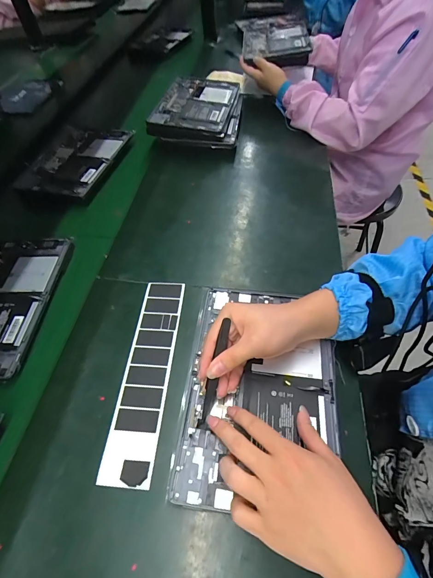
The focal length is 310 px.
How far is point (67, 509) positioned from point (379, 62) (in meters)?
0.88

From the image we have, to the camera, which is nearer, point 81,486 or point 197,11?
point 81,486

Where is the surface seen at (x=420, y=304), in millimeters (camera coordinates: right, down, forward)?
(238, 19, 358)

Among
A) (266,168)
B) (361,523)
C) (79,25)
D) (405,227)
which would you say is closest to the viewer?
(361,523)

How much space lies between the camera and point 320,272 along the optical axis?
1.585 ft

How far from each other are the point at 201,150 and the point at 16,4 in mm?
970

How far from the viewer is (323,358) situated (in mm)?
372

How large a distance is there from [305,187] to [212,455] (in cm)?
51.5

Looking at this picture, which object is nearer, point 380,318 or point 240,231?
point 380,318

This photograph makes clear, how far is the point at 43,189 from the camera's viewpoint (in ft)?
1.97

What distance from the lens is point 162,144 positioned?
657mm

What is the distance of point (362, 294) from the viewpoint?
348mm

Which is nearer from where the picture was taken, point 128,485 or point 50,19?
point 128,485

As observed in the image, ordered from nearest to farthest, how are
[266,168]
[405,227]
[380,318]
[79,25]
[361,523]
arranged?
[361,523]
[380,318]
[266,168]
[79,25]
[405,227]

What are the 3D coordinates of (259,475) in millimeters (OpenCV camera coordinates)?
(38, 163, 267)

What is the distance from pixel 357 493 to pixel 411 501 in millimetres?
125

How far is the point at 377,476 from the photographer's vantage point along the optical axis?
42.0 centimetres

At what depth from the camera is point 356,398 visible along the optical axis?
0.37 meters

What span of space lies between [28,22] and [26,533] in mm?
1438

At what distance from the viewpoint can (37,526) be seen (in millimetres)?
304

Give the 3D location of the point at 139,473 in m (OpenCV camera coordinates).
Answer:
(-0.083, 0.198, 0.331)

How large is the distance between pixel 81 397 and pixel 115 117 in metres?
1.35

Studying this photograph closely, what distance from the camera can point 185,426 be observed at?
334 mm
